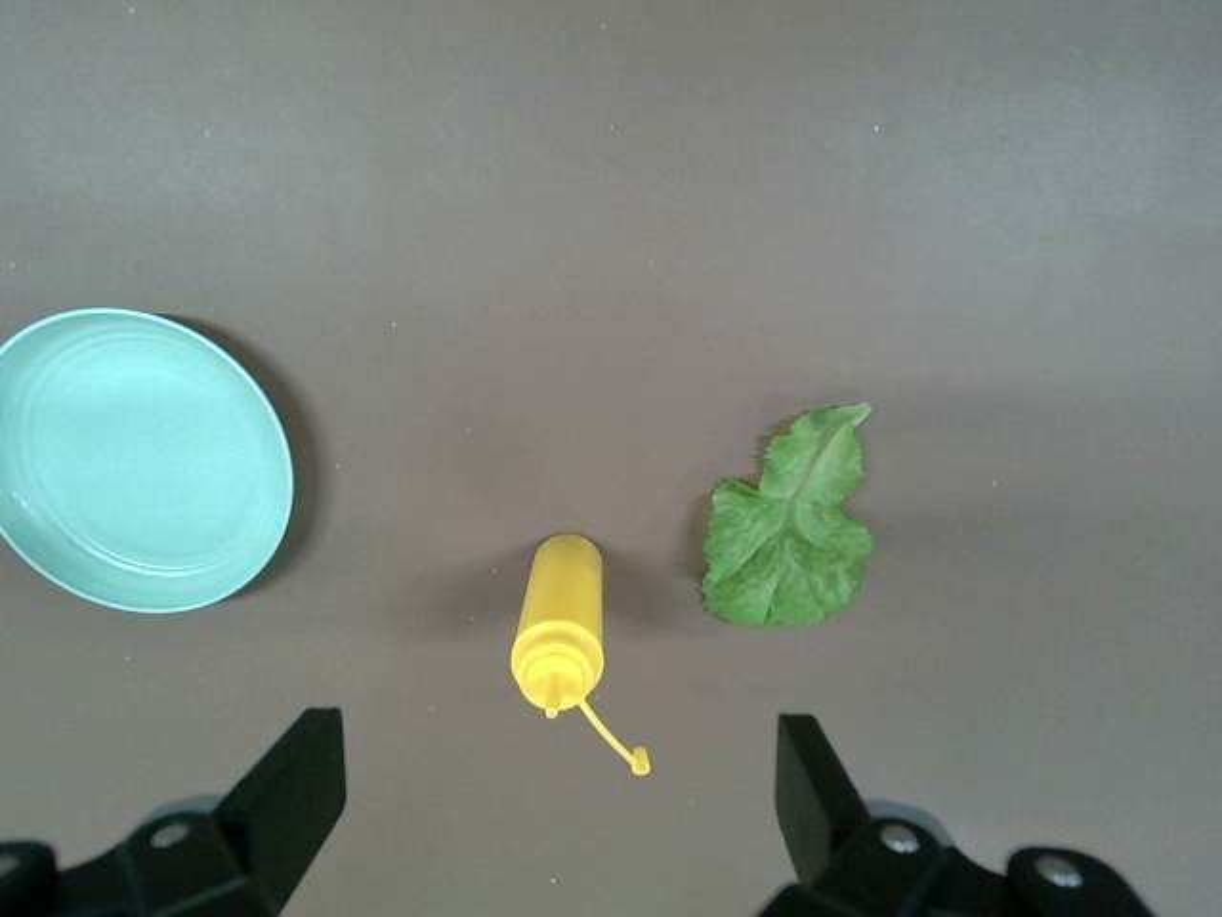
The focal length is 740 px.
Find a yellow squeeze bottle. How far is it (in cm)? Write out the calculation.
Location: (558, 648)
Opposite edges: (513, 675), (602, 654)
Size in the image = sqrt((602 - 513)^2 + (675 - 654)^2) = 91 px
Actual size ≈ 4.6 cm
Depth = focal length * actual size / size in the image = 740 * 4.6 / 91 = 37.4 cm
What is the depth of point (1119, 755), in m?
0.563
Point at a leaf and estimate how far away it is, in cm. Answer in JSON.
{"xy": [783, 545], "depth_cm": 50.0}
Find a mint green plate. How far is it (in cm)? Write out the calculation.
Location: (146, 467)
Opposite edges: (147, 314), (147, 612)
Size in the image = 612 - 314 = 298 px
Actual size ≈ 19.7 cm
Depth = focal length * actual size / size in the image = 740 * 19.7 / 298 = 48.9 cm
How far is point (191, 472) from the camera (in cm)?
48.2
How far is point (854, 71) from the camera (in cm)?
43.2
